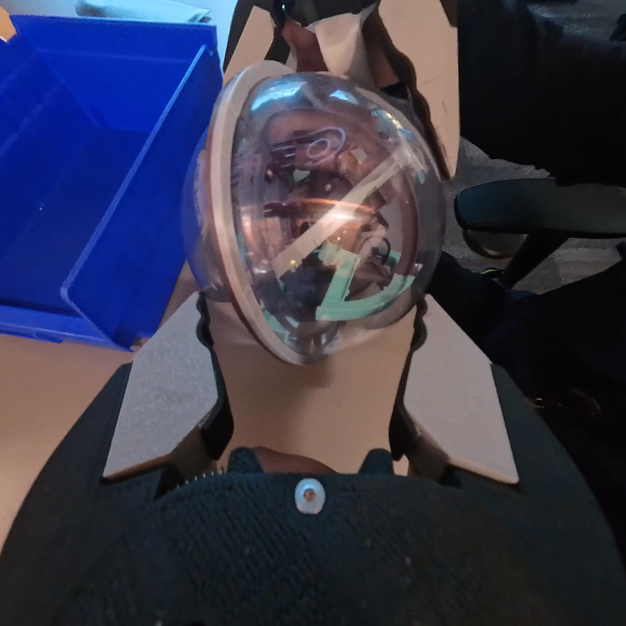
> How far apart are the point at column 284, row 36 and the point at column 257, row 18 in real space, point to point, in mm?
20
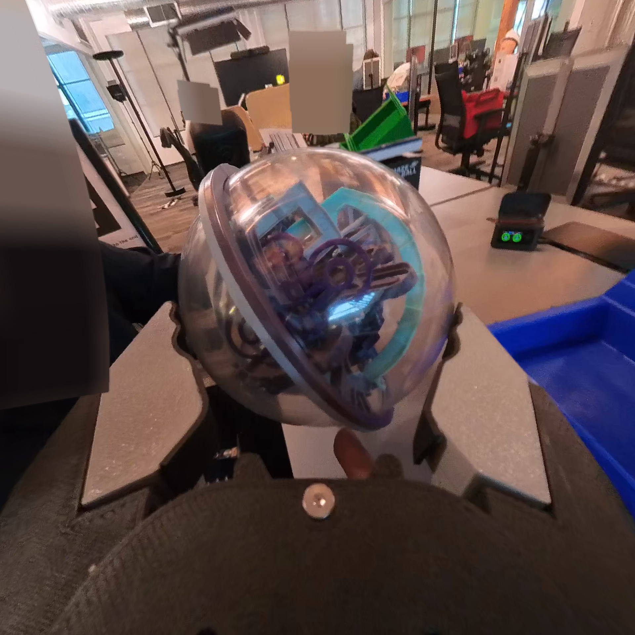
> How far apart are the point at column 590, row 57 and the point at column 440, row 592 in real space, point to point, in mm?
997
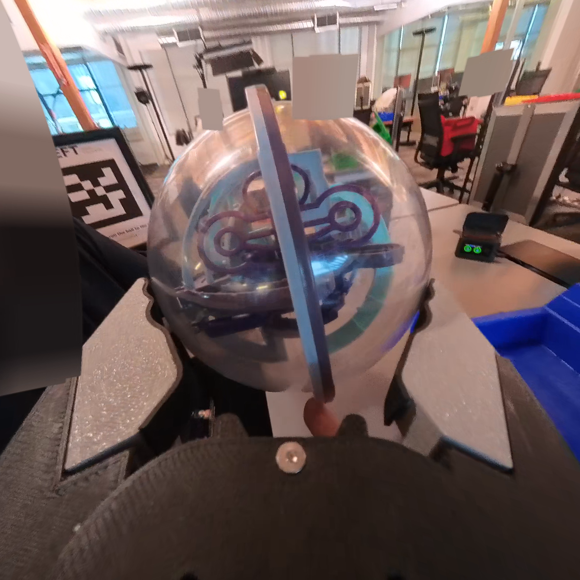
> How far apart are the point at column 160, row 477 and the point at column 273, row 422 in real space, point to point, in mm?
310
